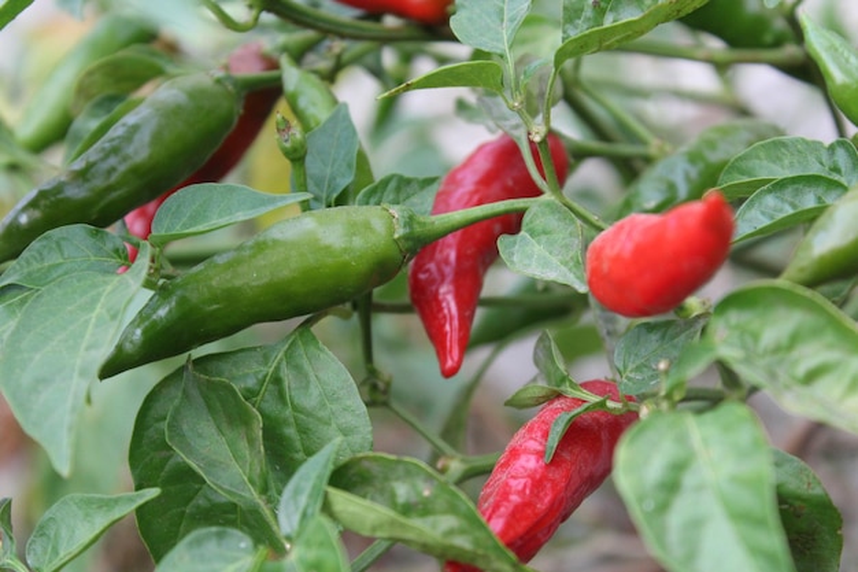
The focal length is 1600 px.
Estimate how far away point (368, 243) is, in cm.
38.8
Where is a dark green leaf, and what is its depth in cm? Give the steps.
Position in the image: (213, 209)
Edges: (152, 222), (304, 192)
Span in pixels = √((304 − 152)² + (222 − 192)²) = 155 px
Physical span ≈ 3.6 cm
Distance from the camera = focal length × physical span / span in pixels = 1600 × 3.6 / 155 = 37.2 cm
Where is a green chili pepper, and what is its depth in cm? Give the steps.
Position in the image: (284, 277)
Edges: (103, 364), (531, 199)
Span in pixels = √((531 − 103)² + (364 − 199)²) = 459 px
Physical span ≈ 11.1 cm
Distance from the camera = focal length × physical span / span in pixels = 1600 × 11.1 / 459 = 38.7 cm
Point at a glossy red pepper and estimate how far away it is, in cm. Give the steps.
Position in the image: (472, 244)
Edges: (442, 373), (513, 140)
Span in pixels = √((513 − 442)² + (373 − 140)²) = 244 px
Physical span ≈ 6.7 cm
Distance from the camera = focal length × physical span / span in pixels = 1600 × 6.7 / 244 = 43.9 cm
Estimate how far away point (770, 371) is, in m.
0.320
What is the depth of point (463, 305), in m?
0.434
